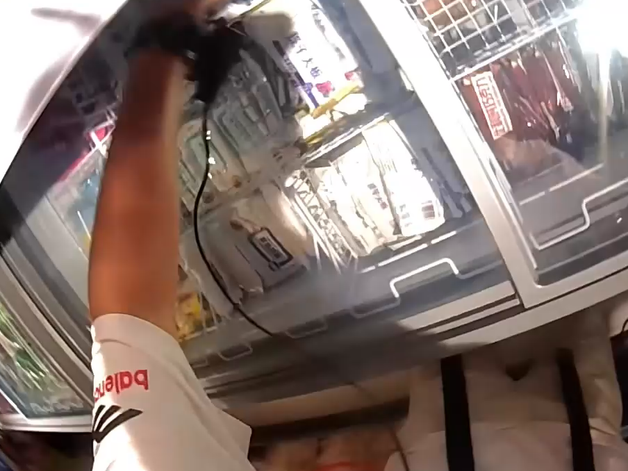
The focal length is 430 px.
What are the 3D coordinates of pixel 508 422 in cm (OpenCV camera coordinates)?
(24.8, 25.1, 48.0)

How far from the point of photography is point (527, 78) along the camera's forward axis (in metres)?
0.564

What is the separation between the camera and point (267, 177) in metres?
0.714

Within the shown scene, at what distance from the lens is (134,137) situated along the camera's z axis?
0.271 metres

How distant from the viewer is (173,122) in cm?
29.9

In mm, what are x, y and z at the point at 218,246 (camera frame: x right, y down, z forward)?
(-186, 22, 819)

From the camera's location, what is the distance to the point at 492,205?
1.306 feet

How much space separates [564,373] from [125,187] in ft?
2.043

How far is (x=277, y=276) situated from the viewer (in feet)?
2.717

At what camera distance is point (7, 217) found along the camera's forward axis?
2.424 feet

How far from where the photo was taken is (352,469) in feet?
5.113

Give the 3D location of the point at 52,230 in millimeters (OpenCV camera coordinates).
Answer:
(-580, -4, 818)

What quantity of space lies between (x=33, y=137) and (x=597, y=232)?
3.888 ft

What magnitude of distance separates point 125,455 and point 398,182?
498 millimetres

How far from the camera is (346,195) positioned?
25.55 inches
